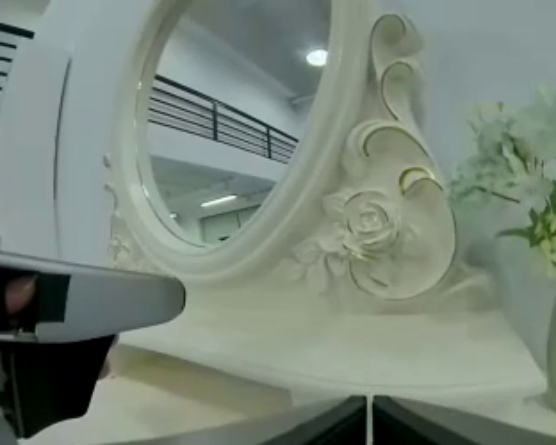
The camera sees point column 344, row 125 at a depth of 26.9cm.
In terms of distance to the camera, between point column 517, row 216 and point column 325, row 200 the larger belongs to point column 325, row 200.
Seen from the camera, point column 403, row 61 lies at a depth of 23.7cm.
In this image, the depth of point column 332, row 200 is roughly 27.9cm.
